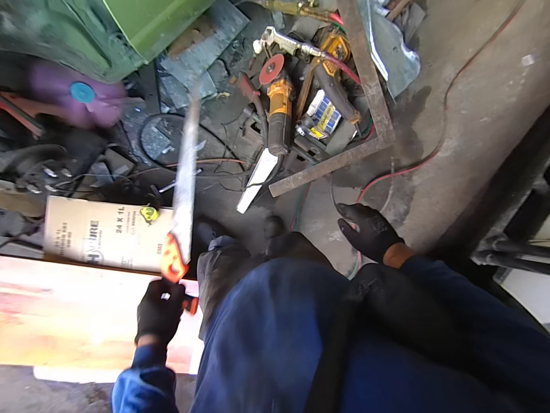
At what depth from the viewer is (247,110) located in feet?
2.109

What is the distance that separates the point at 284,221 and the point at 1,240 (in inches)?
56.92

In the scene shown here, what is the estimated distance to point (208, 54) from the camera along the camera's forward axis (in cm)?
128.1

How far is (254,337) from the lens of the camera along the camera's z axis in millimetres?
300

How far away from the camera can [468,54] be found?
4.888ft

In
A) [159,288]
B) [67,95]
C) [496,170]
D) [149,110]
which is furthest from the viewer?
[496,170]

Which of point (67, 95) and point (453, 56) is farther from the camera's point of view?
point (453, 56)

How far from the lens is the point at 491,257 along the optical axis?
1.058 metres

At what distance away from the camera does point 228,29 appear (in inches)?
50.70

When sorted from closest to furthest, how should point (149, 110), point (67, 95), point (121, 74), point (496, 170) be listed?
point (121, 74) → point (67, 95) → point (149, 110) → point (496, 170)

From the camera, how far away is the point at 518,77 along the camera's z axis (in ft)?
4.988

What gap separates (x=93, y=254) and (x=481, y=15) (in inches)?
100.86

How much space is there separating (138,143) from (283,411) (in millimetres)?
1425

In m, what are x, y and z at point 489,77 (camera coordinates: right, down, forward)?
(1.404, -0.844, 1.530)

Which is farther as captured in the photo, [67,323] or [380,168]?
[380,168]

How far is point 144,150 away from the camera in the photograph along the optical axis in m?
1.289

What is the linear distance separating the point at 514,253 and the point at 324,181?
0.912 metres

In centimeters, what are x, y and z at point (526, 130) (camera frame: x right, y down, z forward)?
(166.5, -50.3, 155.0)

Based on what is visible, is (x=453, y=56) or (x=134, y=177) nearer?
(x=134, y=177)

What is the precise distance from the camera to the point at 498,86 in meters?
1.509

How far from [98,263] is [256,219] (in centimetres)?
78.7

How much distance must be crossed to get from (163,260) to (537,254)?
4.527 feet

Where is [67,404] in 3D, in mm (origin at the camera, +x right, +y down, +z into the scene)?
(-1196, 1146, 1350)
